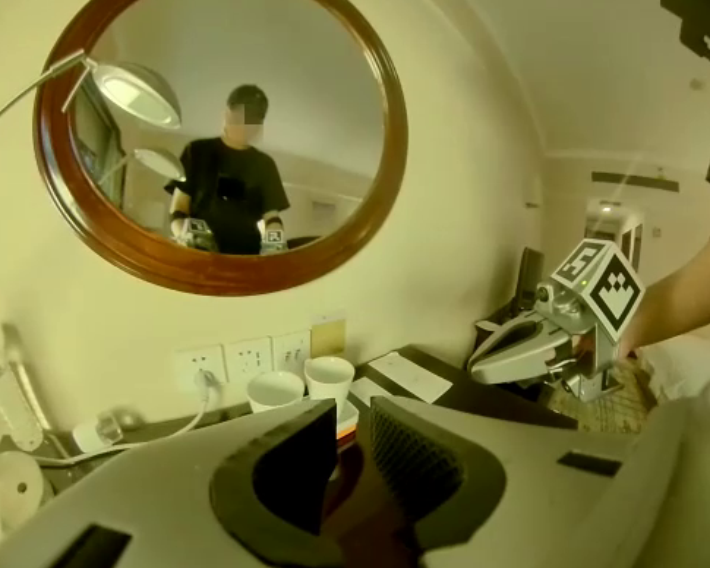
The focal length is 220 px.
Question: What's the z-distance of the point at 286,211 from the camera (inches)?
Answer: That's 15.7 in.

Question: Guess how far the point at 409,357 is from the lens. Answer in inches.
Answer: 26.0 in from the camera.

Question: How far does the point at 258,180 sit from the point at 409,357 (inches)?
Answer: I'd say 24.4 in.

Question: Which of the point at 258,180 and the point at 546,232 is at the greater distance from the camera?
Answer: I'd go with the point at 546,232.

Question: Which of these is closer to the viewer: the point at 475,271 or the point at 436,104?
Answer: The point at 436,104.

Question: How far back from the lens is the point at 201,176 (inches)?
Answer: It's 11.6 in away.

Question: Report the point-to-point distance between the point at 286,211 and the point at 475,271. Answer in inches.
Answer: Around 39.3 in, point to point.

